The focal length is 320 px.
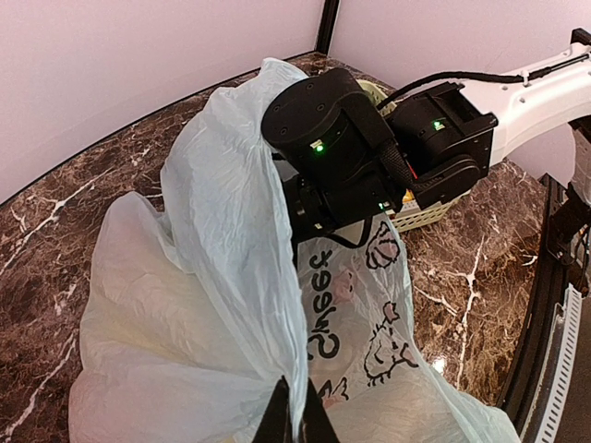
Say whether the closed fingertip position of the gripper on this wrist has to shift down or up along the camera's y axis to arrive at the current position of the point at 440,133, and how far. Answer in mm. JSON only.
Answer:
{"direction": "up", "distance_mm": 117}

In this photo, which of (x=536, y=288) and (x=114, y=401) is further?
(x=536, y=288)

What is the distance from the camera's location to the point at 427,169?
0.677 ft

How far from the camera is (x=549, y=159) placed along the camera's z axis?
59.5 cm

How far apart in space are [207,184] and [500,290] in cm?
42.9

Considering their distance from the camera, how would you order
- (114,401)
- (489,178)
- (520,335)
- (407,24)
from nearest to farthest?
(114,401), (520,335), (489,178), (407,24)

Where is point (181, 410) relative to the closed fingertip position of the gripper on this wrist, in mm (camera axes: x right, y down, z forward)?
(-95, 110, 141)

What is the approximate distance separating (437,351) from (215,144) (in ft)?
1.066

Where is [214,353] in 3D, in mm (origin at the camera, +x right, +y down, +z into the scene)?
(-65, 116, 260)

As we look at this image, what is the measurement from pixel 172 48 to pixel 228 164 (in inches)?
18.15

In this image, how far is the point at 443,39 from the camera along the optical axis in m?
0.625

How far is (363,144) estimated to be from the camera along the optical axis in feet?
0.646

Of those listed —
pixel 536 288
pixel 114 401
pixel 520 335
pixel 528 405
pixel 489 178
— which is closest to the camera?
pixel 114 401

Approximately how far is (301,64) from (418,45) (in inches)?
12.28

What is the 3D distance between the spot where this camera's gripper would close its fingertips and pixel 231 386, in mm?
181

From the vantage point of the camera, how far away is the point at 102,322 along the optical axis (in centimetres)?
28.9

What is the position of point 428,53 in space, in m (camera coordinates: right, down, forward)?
(0.359, -0.431, 0.677)

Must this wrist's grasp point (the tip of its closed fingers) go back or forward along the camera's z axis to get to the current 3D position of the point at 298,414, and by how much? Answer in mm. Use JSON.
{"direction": "back", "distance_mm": 21}

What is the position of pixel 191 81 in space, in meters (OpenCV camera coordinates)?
(-0.198, -0.291, 0.591)

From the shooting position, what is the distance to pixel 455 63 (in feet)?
2.106

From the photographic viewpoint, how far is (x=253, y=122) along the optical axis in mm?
206

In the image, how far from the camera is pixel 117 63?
435 mm

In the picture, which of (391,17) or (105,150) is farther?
(391,17)

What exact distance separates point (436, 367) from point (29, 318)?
1.581 ft

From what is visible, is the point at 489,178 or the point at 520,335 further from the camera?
the point at 489,178

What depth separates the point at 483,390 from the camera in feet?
0.957

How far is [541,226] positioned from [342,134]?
0.560 meters
